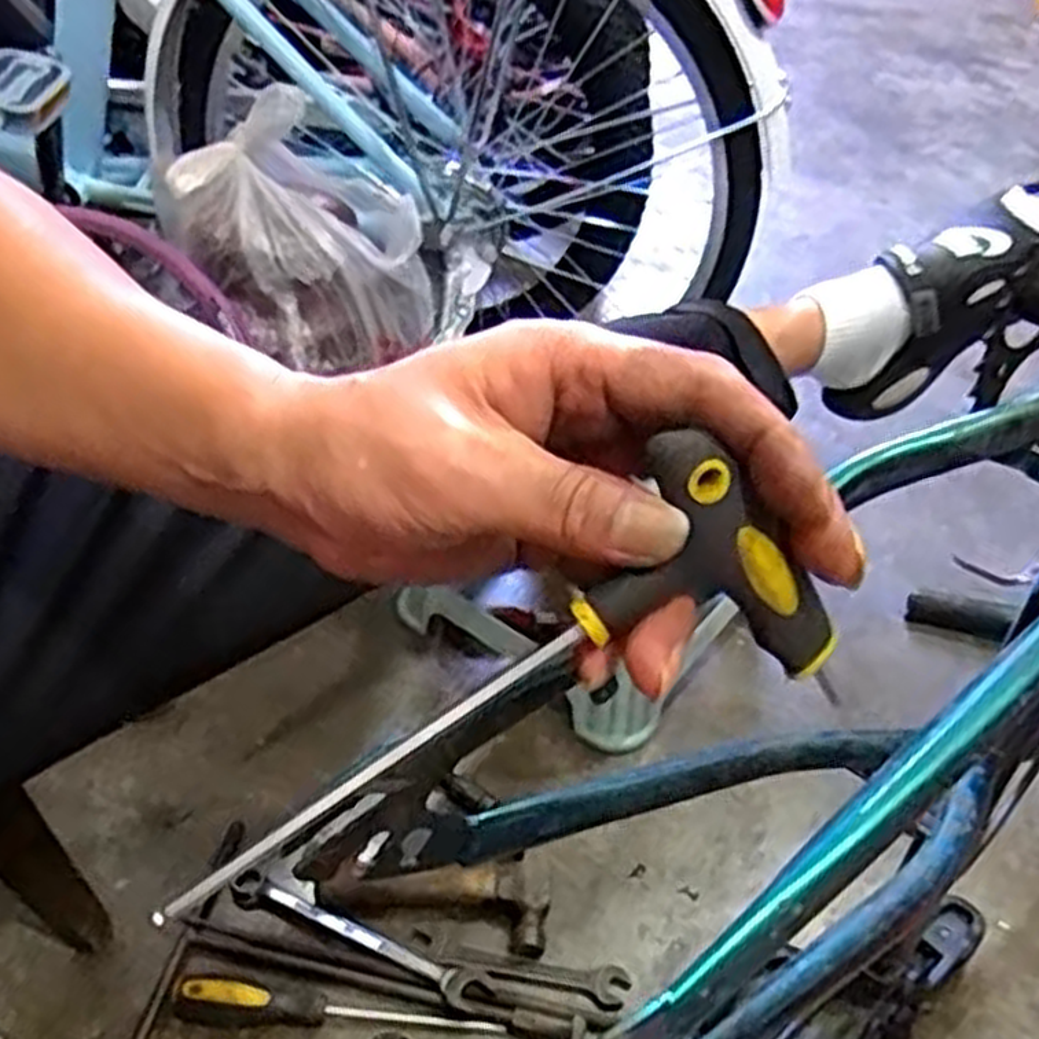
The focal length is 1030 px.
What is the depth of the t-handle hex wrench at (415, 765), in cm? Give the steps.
Edges: (151, 916), (833, 648)
True size across the view ≈ 21.1 cm
Apparent size = √((833 − 151)² + (916 − 648)²) = 733 px
Depth = focal length × true size / apparent size = 1030 × 21.1 / 733 = 29.6 cm
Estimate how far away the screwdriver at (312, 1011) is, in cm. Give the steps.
Edges: (175, 1015), (503, 1025)
True size across the view ≈ 22.5 cm
Apparent size = √((503 − 175)² + (1025 − 1015)²) = 328 px
Depth = focal length × true size / apparent size = 1030 × 22.5 / 328 = 70.7 cm
